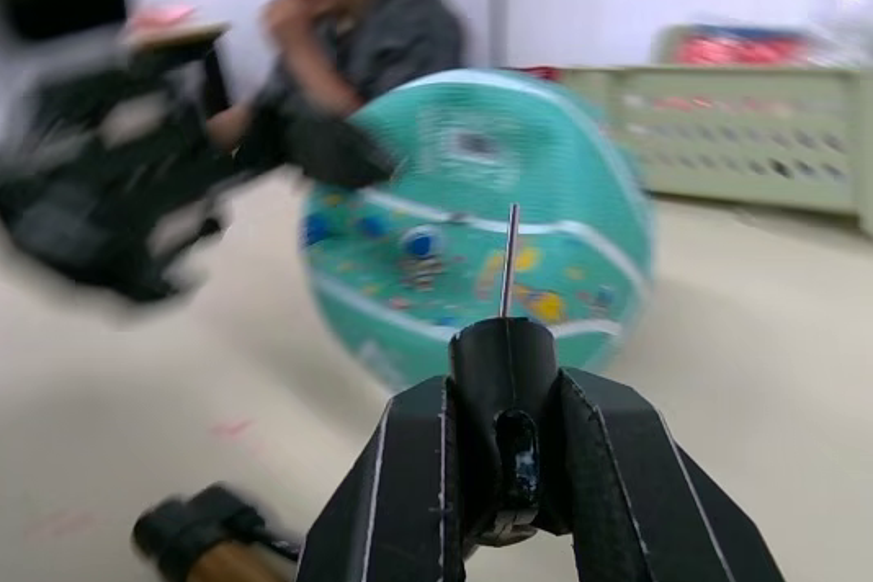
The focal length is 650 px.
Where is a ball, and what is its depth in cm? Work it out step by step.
Position in the image: (402, 255)
Edges: (306, 242), (650, 208)
Apparent size = √((650 - 306)² + (242 - 208)²) = 346 px
Real size ≈ 16.1 cm
Distance from the camera = focal length · real size / apparent size = 650 · 16.1 / 346 = 30.2 cm
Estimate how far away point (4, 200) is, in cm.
19.9
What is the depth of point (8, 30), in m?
0.184
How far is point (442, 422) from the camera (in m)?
0.077
